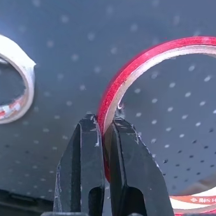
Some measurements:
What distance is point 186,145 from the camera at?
Looks like 34.1 cm.
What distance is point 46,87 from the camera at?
Looks like 23.7 cm.
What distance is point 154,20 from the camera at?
Looks like 21.0 cm.
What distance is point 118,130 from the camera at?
Looks like 11.0 cm.
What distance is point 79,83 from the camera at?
Looks like 24.1 cm.
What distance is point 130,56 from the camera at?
Looks like 23.0 cm.
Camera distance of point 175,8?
It's 20.6 cm away.
